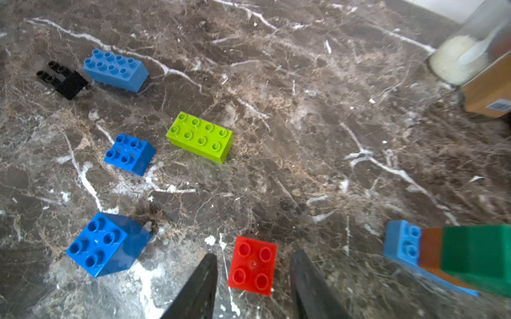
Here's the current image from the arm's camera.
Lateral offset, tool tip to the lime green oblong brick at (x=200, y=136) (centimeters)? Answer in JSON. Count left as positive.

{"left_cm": 5.8}

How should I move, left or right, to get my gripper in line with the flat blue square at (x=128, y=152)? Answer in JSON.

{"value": "left"}

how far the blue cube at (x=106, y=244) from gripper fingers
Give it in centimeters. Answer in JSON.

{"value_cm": 11.4}

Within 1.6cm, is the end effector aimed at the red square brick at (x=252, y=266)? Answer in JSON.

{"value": false}

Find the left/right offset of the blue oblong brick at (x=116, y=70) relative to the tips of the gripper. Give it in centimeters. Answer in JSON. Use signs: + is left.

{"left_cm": 17.1}

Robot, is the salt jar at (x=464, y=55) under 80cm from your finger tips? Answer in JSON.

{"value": true}

